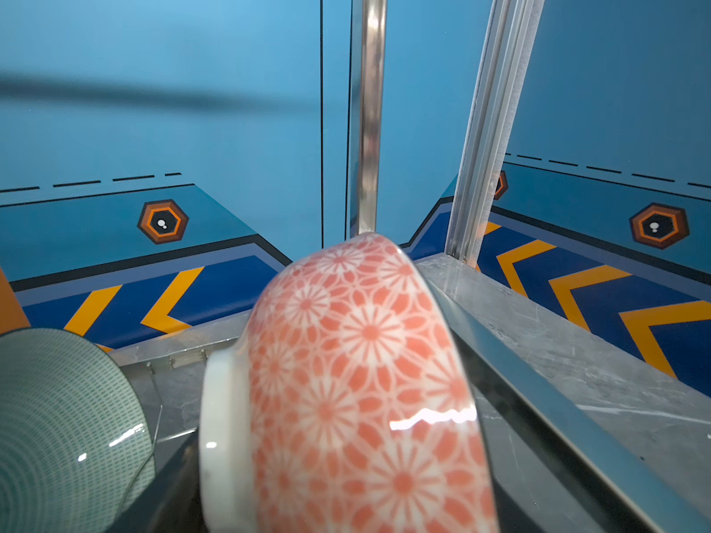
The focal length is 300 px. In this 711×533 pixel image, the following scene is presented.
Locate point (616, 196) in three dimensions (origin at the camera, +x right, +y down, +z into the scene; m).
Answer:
(0.306, -0.078, 0.386)

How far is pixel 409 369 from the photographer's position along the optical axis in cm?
6.3

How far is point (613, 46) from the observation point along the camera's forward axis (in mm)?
360

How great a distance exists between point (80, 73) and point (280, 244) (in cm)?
23.8

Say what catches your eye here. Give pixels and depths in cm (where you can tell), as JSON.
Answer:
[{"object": "reddish-outside bowl", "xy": [347, 369], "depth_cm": 6.4}, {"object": "mint bowl", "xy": [25, 438]}, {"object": "metal corner post", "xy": [485, 138], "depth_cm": 47.1}]

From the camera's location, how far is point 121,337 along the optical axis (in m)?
0.31

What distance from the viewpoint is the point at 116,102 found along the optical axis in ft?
0.78

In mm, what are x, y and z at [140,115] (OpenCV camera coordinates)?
(-196, -129, 251)

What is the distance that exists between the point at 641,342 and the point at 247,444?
49.5cm

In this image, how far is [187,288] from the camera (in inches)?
13.17

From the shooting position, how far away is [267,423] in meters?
0.06

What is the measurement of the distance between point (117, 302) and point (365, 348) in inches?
13.70

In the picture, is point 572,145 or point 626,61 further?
point 572,145

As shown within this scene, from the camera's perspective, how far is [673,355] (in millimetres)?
375

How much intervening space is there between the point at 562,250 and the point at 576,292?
57 millimetres

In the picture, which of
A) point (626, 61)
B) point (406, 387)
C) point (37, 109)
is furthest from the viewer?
point (626, 61)

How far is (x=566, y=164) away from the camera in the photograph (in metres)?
0.42

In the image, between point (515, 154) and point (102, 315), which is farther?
point (515, 154)
